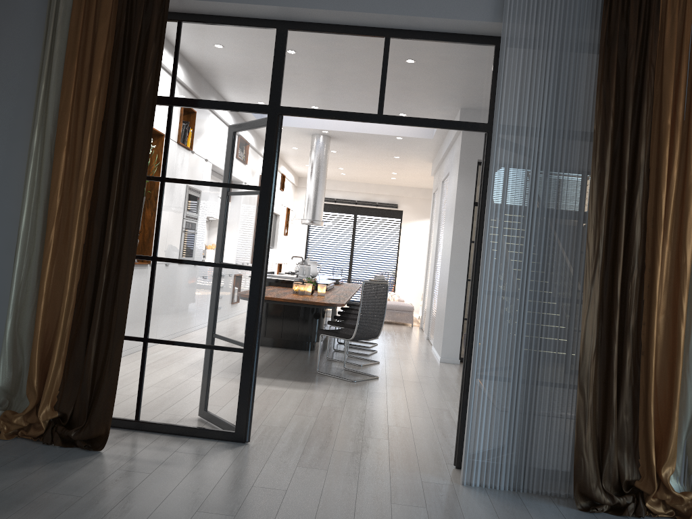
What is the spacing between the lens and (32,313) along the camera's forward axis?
3.59 metres

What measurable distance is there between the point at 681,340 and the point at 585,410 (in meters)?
0.66

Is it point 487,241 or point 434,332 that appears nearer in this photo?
point 487,241

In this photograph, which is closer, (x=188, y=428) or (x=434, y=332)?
(x=188, y=428)

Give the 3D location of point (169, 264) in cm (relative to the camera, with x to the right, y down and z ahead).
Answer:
(-113, 13, 385)

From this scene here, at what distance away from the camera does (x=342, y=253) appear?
16575 millimetres

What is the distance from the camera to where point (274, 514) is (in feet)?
9.16

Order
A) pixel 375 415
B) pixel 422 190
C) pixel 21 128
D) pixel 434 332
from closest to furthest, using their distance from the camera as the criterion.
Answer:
pixel 21 128 < pixel 375 415 < pixel 434 332 < pixel 422 190

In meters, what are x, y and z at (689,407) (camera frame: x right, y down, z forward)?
(1.91, 0.91, 3.33)

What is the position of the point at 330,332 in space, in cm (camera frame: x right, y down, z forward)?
(-16, 92, 621)

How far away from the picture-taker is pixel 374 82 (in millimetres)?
3806

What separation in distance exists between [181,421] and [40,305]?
1.11 meters

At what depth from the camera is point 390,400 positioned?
17.6 feet

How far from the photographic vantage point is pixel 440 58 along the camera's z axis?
379 cm

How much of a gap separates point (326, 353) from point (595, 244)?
441cm

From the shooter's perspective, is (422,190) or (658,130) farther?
(422,190)

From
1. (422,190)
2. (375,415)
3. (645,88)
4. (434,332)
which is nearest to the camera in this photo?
(645,88)

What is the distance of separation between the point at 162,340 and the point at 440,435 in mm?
2101

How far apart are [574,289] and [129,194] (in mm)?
2631

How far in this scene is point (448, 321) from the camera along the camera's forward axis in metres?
7.85

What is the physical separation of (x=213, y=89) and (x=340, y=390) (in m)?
3.00

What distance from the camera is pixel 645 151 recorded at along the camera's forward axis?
3.38 meters

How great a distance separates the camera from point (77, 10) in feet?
12.0
